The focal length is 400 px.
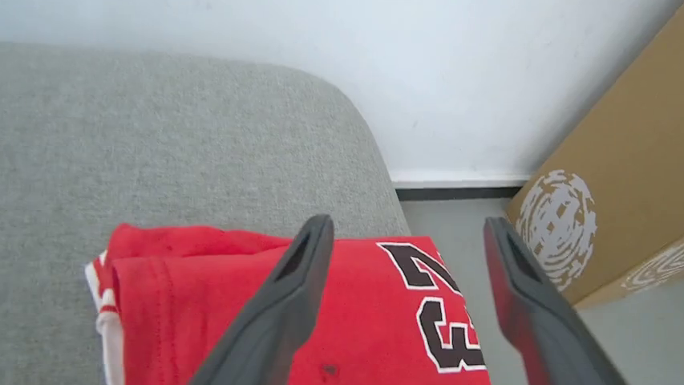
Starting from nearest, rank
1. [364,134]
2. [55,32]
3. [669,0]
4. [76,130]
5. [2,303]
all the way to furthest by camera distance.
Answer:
[2,303] → [76,130] → [364,134] → [55,32] → [669,0]

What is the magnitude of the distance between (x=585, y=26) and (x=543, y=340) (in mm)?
620

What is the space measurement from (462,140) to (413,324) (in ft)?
1.755

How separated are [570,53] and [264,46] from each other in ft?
1.485

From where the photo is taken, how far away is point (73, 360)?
0.201 meters

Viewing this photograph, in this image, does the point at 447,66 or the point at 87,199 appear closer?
the point at 87,199

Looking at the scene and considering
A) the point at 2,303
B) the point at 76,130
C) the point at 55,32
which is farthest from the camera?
the point at 55,32

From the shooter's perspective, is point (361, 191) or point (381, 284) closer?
point (381, 284)

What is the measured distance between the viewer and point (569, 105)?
660 mm

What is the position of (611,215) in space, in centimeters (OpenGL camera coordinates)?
(43.2, -3.9, -58.2)

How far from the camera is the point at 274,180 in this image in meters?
0.304

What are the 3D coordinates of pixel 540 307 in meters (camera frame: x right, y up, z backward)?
(0.038, -0.023, -0.073)

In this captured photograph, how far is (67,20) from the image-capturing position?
42.9cm

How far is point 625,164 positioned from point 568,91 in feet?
0.523

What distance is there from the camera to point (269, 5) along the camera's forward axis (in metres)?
0.444

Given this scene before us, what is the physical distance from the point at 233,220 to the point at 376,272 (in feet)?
0.337

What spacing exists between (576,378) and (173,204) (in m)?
0.252

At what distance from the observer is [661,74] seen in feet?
1.635

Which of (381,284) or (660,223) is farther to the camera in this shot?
(660,223)

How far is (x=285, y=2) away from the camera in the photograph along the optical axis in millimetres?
442

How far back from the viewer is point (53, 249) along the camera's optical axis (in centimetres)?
23.1

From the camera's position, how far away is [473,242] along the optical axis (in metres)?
0.753

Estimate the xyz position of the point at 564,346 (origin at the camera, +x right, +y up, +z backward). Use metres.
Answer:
(0.038, -0.027, -0.065)
